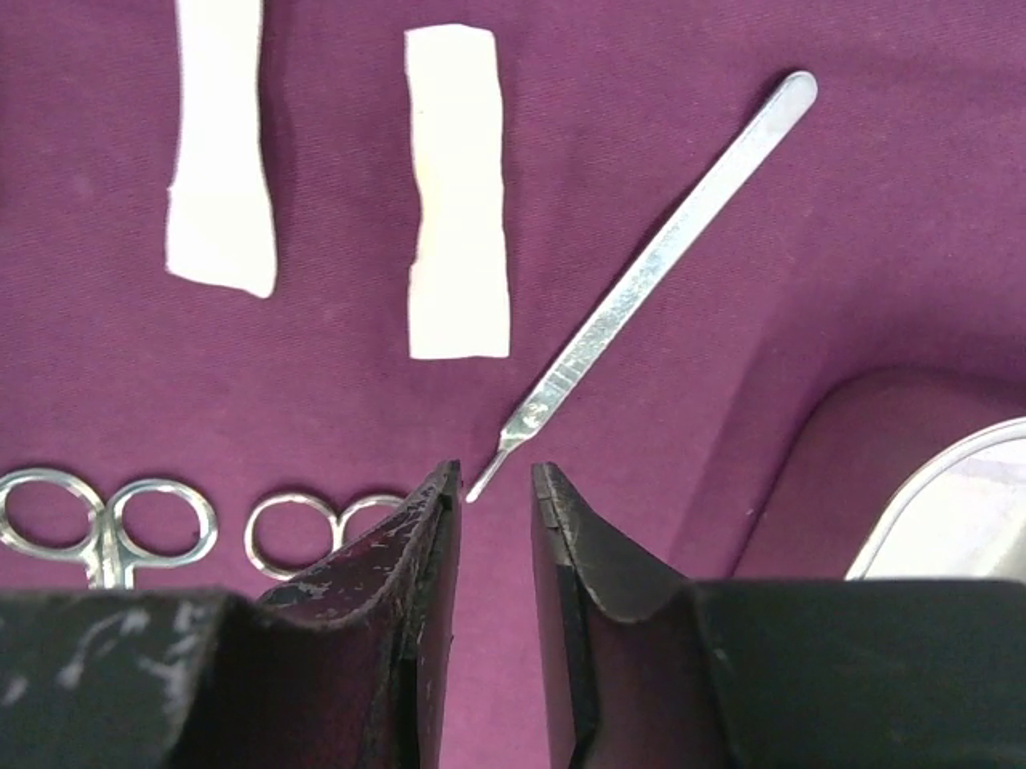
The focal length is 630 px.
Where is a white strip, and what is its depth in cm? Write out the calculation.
Location: (457, 273)
Edges: (420, 191), (502, 190)
Size in pixels = sqrt((502 - 420)**2 + (191 - 190)**2) = 82 px
Physical size ~ 1.7 cm
Depth = focal length * physical size / size in pixels = 630 * 1.7 / 82 = 13.1 cm
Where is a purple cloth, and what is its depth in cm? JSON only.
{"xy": [868, 252], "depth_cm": 15.1}
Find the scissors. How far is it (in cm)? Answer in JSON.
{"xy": [108, 551], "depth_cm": 16.4}
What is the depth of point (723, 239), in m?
0.146
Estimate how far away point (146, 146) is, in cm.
12.4
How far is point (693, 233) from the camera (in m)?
0.143
